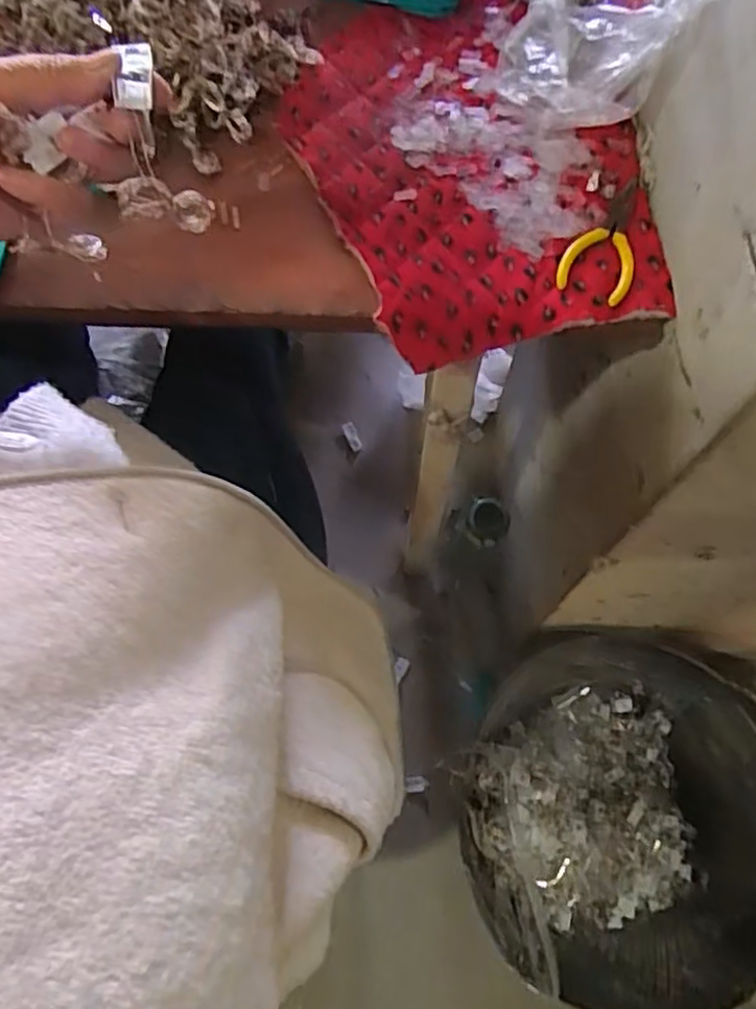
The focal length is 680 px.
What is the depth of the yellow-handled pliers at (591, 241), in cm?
50.7
